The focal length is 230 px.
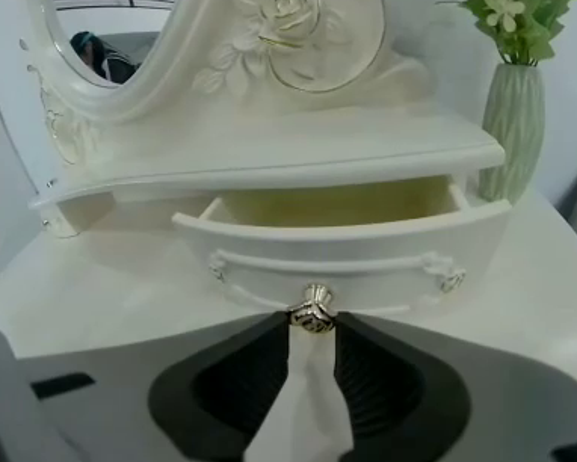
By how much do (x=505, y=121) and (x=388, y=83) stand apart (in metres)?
0.11

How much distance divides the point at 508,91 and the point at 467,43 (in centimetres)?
7.8

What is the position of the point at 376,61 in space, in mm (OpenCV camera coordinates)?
(76, -148, 157)

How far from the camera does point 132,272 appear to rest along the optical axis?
24.1 cm

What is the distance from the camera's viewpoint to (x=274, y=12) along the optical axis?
0.14m

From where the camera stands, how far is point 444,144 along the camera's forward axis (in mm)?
96

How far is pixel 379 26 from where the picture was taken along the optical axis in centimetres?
13.7

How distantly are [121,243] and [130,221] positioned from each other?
0.05 metres

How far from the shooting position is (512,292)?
0.390 feet

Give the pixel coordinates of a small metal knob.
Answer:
(310, 311)

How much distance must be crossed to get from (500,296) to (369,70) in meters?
0.21

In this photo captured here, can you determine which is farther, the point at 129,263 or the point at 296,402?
the point at 129,263

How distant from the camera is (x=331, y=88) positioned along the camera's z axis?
18.6 cm

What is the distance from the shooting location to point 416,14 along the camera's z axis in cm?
12.4

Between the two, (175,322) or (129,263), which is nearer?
(175,322)

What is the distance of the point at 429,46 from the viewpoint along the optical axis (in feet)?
0.46

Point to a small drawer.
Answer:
(339, 224)

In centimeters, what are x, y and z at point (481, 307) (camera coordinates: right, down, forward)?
(12.6, 5.6, 12.1)

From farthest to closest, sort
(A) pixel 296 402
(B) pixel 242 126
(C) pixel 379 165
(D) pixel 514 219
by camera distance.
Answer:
(B) pixel 242 126
(D) pixel 514 219
(A) pixel 296 402
(C) pixel 379 165
